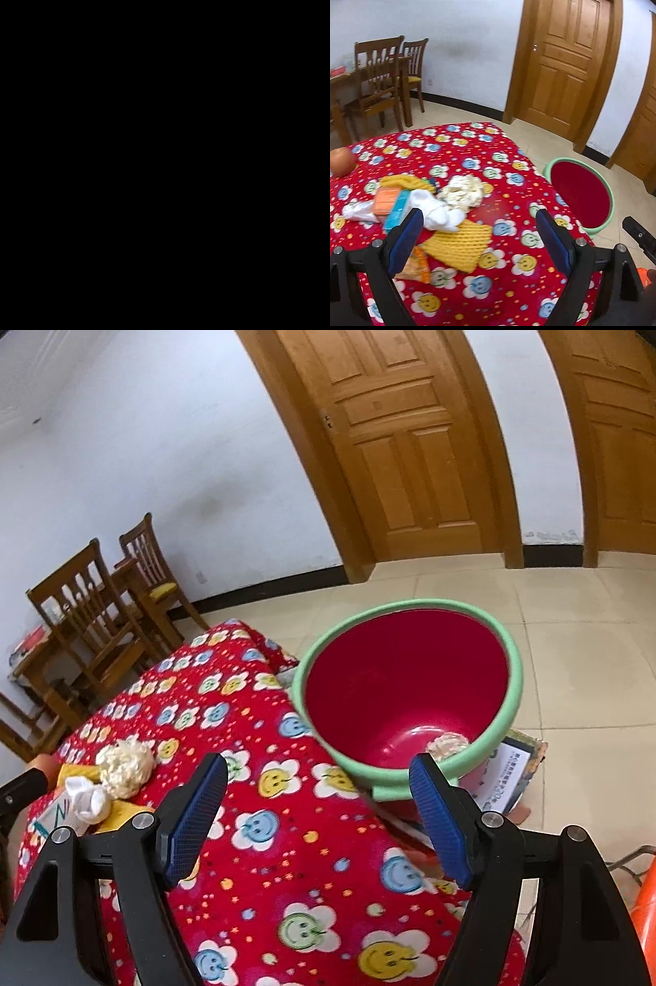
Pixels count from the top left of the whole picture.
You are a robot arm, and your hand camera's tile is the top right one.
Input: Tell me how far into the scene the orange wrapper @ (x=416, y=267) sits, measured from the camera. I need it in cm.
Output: 14.4 cm
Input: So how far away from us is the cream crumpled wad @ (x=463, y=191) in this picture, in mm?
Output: 227 mm
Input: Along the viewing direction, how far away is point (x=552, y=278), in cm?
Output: 17.6 cm
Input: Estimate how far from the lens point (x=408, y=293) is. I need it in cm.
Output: 12.9 cm
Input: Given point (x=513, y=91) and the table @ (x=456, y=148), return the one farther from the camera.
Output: point (x=513, y=91)
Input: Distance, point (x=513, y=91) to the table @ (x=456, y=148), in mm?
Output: 1404 mm
